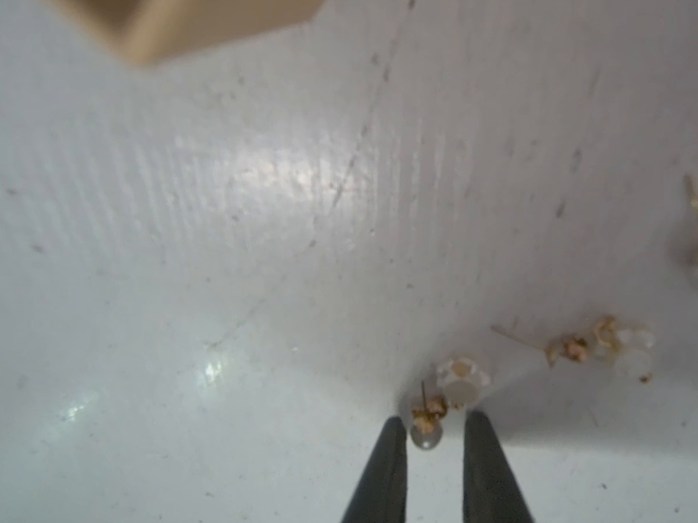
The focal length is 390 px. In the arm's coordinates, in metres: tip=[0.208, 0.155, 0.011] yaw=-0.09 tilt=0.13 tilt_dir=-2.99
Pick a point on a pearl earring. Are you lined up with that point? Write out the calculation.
Pearl earring: at (426, 432)
Where the gripper would land: (417, 432)
Gap right in the image ≈ 0.003 m
Gap up in the image ≈ 0.002 m
Image right, in the arm's axes = (cos(yaw), sin(yaw)) = (cos(-0.09), sin(-0.09)) = (0.996, -0.090)
Image up, in the arm's axes = (-sin(yaw), cos(yaw)) = (0.090, 0.996)
Move = gap right × image right + gap up × image up = 0.003 × (0.996, -0.090) + 0.002 × (0.090, 0.996) = (0.003, 0.002) m
Goal = tip + move = (0.208, 0.155) + (0.003, 0.002) = (0.211, 0.157) m
Length of the move = √(0.003² + 0.002²) = 0.004 m
Lined up (within 0.02 m)? 0.004 < 0.02, so yes
